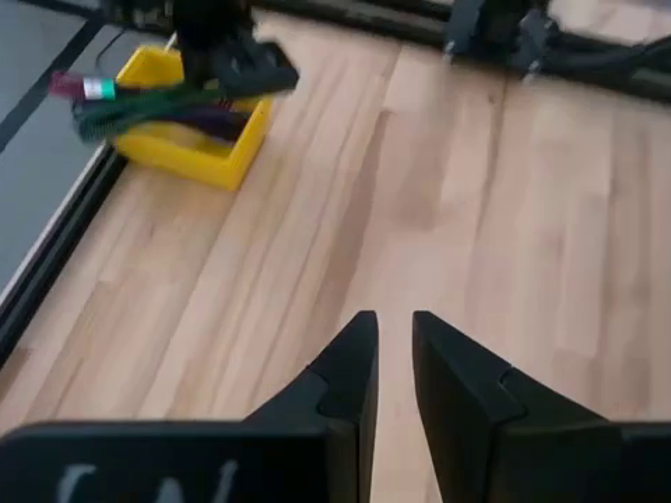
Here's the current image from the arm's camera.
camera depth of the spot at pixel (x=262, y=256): 46.1 cm
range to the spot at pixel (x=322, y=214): 48.3 cm
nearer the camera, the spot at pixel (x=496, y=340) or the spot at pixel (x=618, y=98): the spot at pixel (x=496, y=340)
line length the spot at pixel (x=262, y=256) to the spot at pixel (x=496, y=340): 24.4 cm
